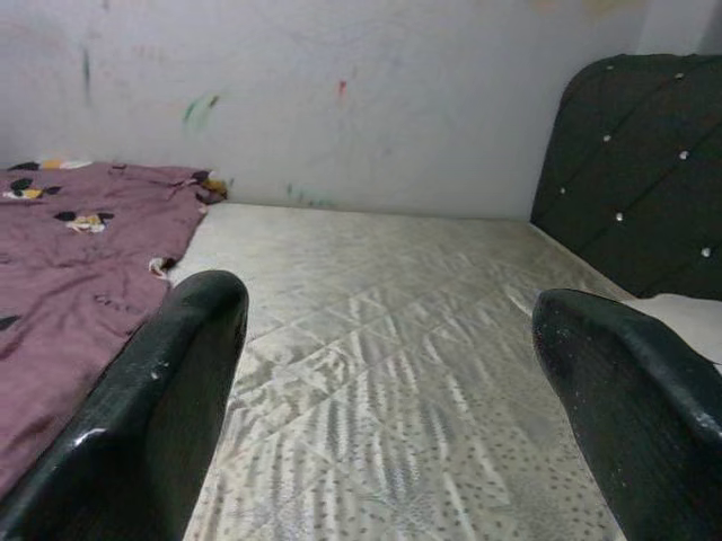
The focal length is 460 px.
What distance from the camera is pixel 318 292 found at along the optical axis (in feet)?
3.137

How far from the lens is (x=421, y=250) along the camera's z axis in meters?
1.231

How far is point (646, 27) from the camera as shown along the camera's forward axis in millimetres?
1355

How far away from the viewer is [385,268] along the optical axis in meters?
1.100

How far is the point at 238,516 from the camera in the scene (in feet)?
1.591

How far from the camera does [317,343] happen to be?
79.0 cm

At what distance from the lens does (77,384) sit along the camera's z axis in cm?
60.4

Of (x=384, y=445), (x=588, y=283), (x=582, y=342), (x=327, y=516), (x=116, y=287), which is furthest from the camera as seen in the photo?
(x=588, y=283)

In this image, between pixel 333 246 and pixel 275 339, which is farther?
pixel 333 246

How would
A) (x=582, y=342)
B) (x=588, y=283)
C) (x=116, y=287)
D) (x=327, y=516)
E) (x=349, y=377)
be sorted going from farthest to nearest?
(x=588, y=283)
(x=116, y=287)
(x=349, y=377)
(x=327, y=516)
(x=582, y=342)

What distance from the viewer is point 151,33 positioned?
4.094ft

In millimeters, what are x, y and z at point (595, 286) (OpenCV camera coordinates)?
(581, 39, 1137)

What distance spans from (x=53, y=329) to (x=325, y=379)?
435 mm

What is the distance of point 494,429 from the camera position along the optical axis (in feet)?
2.114

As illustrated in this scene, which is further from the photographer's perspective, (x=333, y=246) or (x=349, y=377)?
(x=333, y=246)

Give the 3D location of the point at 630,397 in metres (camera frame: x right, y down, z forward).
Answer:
(0.042, 0.020, 0.071)

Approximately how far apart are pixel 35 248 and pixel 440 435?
2.937ft

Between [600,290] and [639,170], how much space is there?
0.990ft

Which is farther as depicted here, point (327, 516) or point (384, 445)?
point (384, 445)

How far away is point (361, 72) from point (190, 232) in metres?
0.677

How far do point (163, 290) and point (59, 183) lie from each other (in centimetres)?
63.1

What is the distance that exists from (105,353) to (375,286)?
1.754 feet

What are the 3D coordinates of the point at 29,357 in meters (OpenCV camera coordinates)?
(-0.472, 0.123, 0.650)
